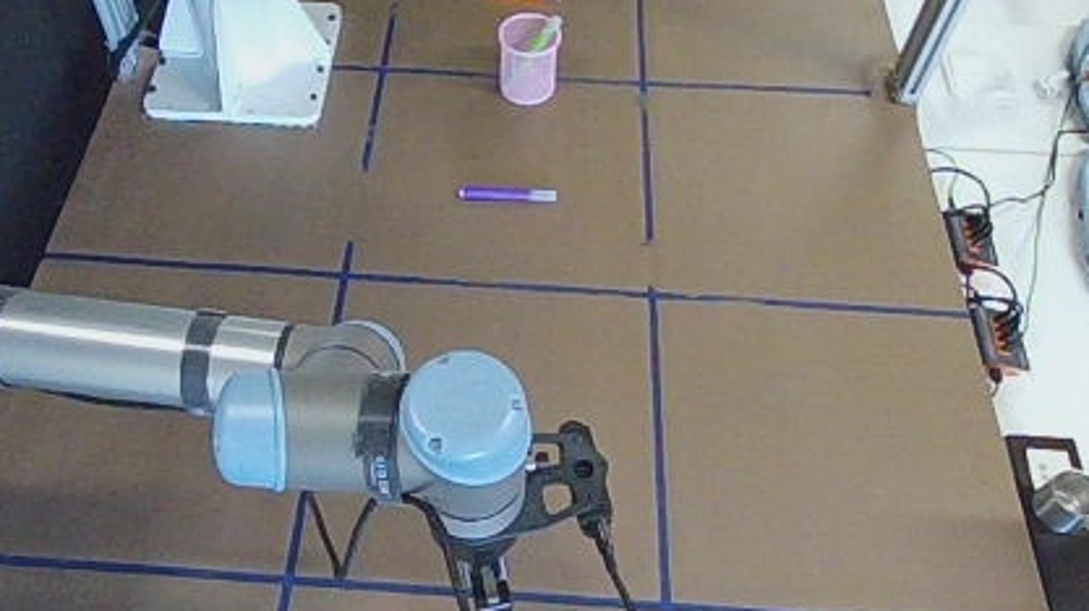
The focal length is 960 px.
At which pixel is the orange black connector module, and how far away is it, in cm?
(970, 231), 138.6 cm
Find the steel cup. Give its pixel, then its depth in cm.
(1066, 500), 108.6 cm
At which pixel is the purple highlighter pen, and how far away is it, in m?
(515, 194), 1.330 m
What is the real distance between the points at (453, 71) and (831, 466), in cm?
79.3
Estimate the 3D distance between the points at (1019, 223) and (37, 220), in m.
1.465
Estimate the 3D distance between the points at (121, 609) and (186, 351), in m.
0.435
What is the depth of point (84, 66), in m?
1.577
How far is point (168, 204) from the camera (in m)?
1.326
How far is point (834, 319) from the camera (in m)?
1.221
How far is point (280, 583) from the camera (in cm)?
102.3
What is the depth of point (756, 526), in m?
1.059
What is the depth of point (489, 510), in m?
0.630
